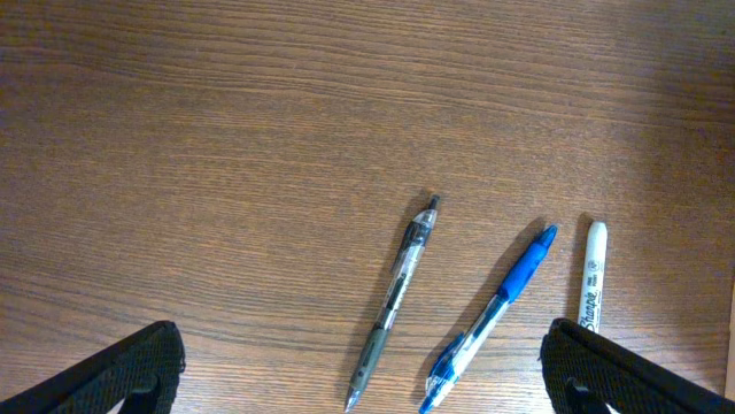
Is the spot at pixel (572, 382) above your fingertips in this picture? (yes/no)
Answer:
no
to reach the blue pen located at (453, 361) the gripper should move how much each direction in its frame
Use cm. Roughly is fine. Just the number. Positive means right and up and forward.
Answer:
(5, -11, 9)
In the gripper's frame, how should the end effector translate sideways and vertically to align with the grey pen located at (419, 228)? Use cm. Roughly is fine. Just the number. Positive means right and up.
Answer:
(3, -4)
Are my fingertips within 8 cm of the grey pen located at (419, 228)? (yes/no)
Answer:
no
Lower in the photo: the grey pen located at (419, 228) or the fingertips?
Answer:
the fingertips
